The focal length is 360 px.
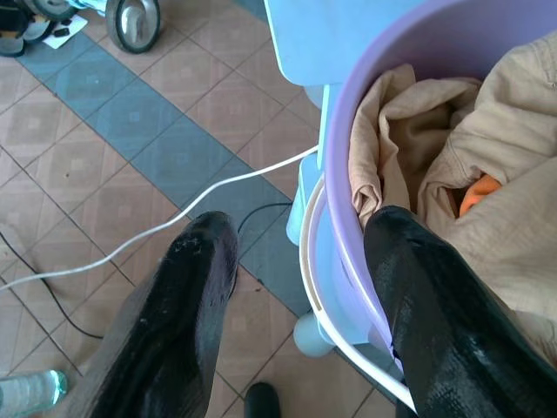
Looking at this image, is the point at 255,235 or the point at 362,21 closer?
the point at 362,21

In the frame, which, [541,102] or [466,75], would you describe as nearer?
[541,102]

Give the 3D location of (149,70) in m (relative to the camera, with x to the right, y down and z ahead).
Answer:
(-0.381, -0.395, 1.004)

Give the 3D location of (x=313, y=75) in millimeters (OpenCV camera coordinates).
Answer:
(34, -142, 374)

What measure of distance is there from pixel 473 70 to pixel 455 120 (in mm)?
87

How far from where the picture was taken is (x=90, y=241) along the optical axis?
33.98 inches

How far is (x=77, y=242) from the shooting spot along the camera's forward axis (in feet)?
2.83

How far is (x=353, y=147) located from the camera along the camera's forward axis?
0.21 m

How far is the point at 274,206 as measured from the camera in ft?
2.87

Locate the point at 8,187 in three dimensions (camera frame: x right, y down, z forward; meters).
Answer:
(-0.717, -0.055, 0.913)

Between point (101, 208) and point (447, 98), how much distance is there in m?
0.87

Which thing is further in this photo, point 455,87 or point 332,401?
point 332,401

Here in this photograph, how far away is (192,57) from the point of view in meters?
1.01

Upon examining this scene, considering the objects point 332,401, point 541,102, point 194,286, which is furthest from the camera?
point 332,401

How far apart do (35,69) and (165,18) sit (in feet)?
1.33

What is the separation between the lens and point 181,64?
1.01 meters

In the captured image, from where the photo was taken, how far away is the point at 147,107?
0.97 meters

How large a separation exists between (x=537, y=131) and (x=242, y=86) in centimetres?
87.7

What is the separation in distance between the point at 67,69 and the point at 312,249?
1.06m

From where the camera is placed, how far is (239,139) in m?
0.94

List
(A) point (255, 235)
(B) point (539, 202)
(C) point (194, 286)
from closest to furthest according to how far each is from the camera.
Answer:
1. (C) point (194, 286)
2. (B) point (539, 202)
3. (A) point (255, 235)

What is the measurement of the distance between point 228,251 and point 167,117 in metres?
0.95

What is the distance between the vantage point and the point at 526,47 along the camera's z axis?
0.22 metres
